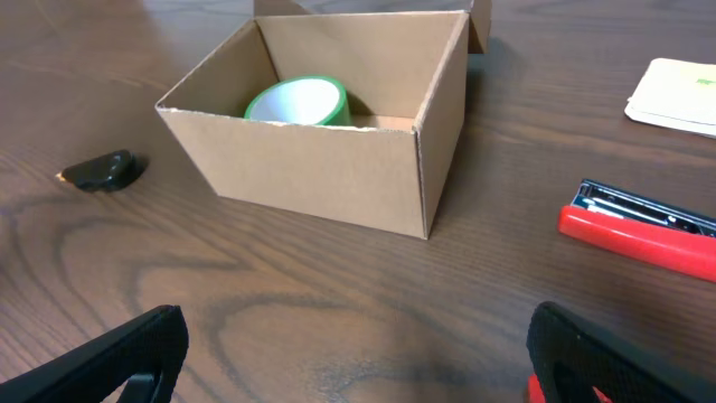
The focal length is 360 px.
<question>How far does the green tape roll sit to either side of the jaws in centimetres?</question>
<answer>4.5 centimetres to the left to line up with the green tape roll.</answer>
<question>How far is it, along the gripper's heading, from the fingertips to the green tape roll in centimetres?</question>
<answer>About 26.7 centimetres, forward only.</answer>
<question>how much do we shift the wrist sideways to center the fingers on the box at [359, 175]
[centimetres]</question>
<answer>Something like 0.2 centimetres to the right.</answer>
<question>tell me up or down in the wrist image to point at the green tape roll</question>
<answer>Needs to go up.</answer>
<question>How far forward, along the gripper's axis, is the box from the tips of the jaws in centimetres?</question>
<answer>The box is 13.6 centimetres ahead.</answer>
